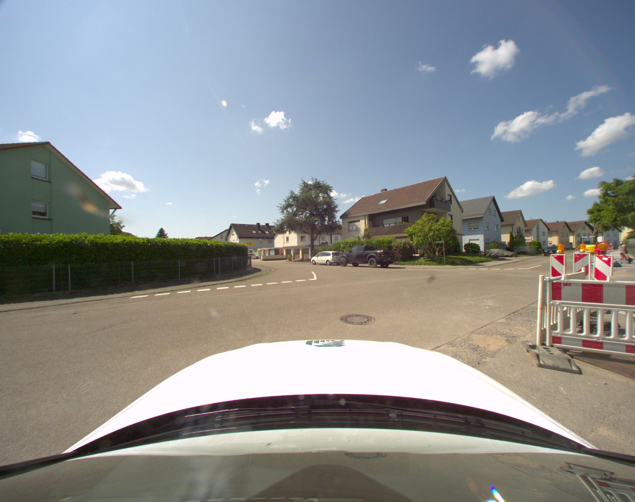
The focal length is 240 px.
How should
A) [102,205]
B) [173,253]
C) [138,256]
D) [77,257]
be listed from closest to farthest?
[77,257] < [138,256] < [173,253] < [102,205]

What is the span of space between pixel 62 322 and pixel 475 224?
160ft

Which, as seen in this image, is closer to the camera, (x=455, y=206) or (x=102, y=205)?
(x=102, y=205)

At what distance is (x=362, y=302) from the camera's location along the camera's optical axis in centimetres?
646

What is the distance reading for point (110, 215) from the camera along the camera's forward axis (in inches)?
880

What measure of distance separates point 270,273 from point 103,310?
12.6 metres

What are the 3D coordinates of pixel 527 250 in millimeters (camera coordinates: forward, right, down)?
(44623, 38645, 210)

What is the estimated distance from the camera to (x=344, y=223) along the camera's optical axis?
37.4 meters

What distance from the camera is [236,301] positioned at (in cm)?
699

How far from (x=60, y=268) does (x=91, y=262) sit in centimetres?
95

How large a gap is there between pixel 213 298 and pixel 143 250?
7.13m

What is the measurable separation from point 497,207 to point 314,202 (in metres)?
36.0

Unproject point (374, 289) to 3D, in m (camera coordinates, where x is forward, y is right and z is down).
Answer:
(8.28, 1.82, 1.38)

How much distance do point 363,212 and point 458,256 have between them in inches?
529

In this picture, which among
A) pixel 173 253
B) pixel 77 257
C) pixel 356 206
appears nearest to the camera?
pixel 77 257

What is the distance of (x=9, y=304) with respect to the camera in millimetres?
8291

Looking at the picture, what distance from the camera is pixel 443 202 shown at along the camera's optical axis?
29037 millimetres

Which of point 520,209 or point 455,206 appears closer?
point 455,206

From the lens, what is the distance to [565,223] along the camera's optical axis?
7894cm

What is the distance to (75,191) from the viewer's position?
1911 cm

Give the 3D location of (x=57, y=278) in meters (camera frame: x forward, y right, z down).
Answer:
(9.72, -10.81, 1.17)

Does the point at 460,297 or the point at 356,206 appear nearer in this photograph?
the point at 460,297

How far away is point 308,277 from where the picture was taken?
44.5 ft
